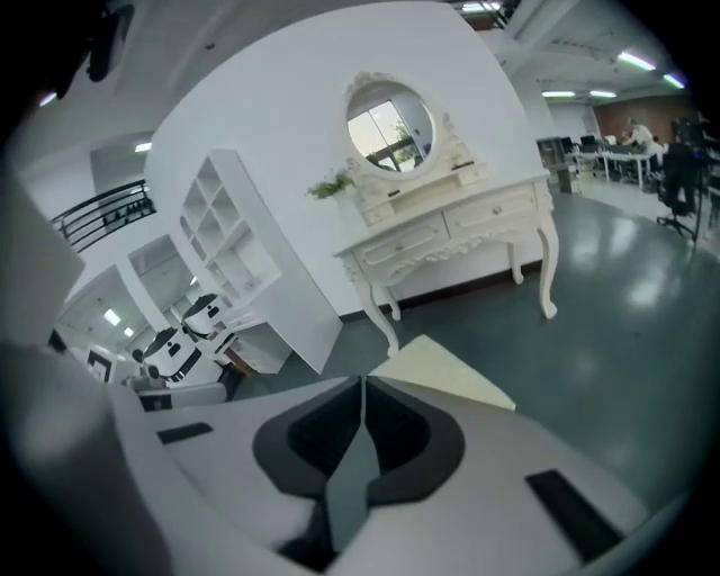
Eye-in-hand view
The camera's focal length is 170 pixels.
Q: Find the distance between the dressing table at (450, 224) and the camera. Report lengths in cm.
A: ~62.7 cm
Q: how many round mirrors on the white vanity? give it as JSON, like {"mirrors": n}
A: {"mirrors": 1}
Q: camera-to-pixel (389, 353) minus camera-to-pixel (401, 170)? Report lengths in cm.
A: ~24.7 cm
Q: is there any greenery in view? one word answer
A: Yes
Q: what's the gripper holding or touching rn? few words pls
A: nothing, it's empty
